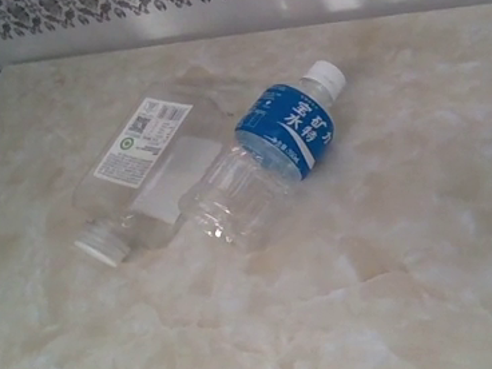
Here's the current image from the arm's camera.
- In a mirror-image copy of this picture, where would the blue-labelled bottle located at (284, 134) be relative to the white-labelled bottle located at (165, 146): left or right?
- Left.
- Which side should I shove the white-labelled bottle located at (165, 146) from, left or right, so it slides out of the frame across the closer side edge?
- Right.
